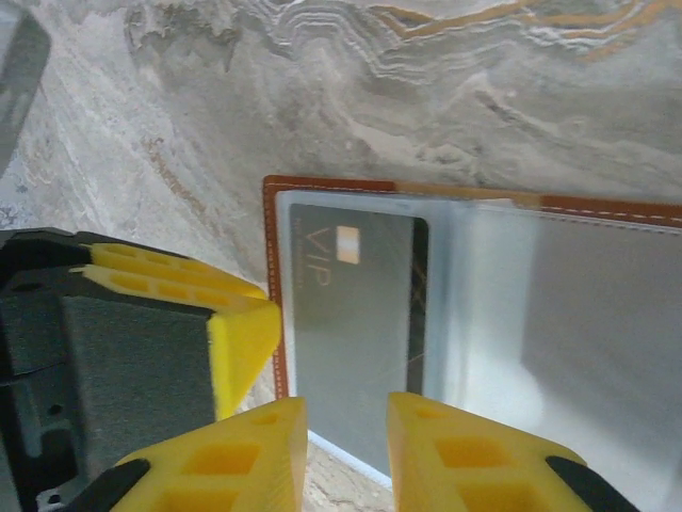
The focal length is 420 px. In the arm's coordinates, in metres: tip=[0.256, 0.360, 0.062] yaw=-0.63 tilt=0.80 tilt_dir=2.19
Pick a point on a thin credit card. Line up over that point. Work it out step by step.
Thin credit card: at (358, 261)
Spot straight below the gripper: (440, 356)
Gap right in the picture ≈ -0.028 m
Gap up in the picture ≈ 0.025 m
Picture right, in the arm's axes = (cos(yaw), sin(yaw)) = (cos(-0.63), sin(-0.63)) = (0.808, -0.589)
Picture up, in the arm's axes = (-sin(yaw), cos(yaw)) = (0.589, 0.808)
Move = gap right · picture right + gap up · picture up = -0.028 · (0.808, -0.589) + 0.025 · (0.589, 0.808) = (-0.008, 0.037) m
Goal = tip + move = (0.256, 0.360) + (-0.008, 0.037) = (0.248, 0.397) m
Distance to move = √((-0.008)² + 0.037²) = 0.038 m
Lined up already (within 0.02 m)? 0.038 ≥ 0.02, so no
